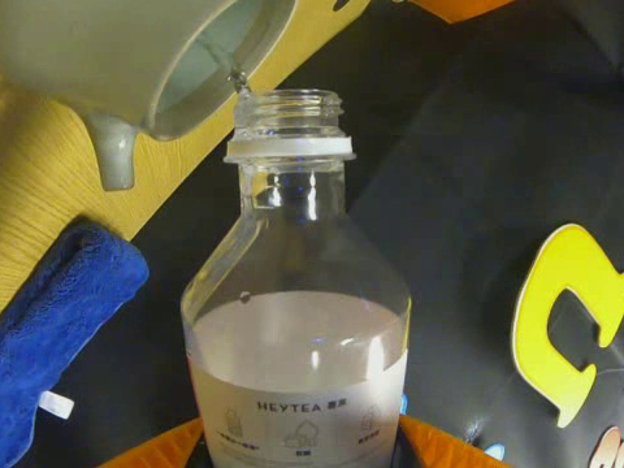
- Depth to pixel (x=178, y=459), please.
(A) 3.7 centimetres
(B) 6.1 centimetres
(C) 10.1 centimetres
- C
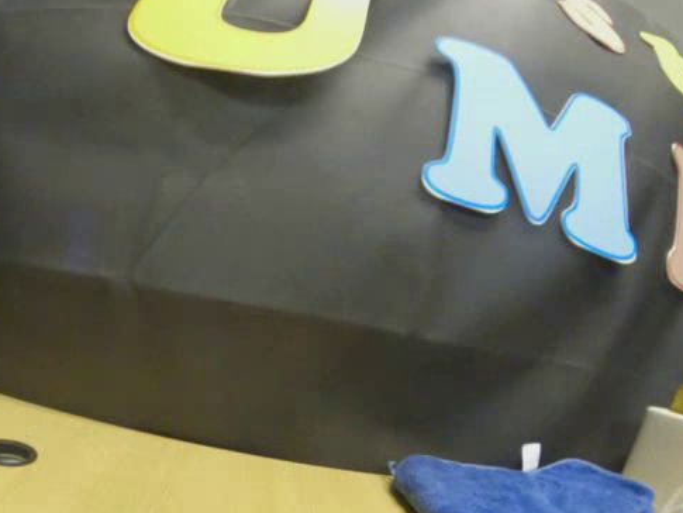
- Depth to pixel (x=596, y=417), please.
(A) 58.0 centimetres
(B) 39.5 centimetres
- A
